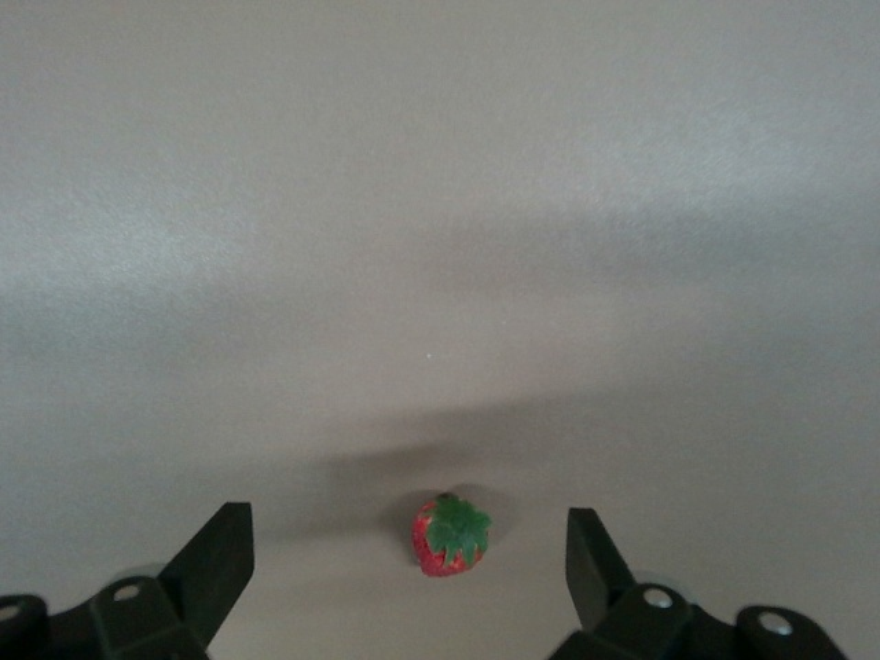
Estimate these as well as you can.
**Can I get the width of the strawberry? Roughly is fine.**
I'd put it at 0.03 metres.

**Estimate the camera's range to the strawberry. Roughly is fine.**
It's about 0.21 metres away.

